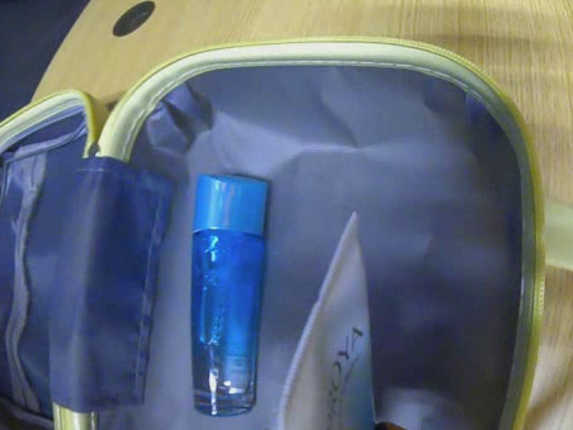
Q: I'm about to grab the blue bottle at (228,208). How wide is it? Tell me briefly.
A: The physical width of the blue bottle at (228,208) comes out to 36 mm.
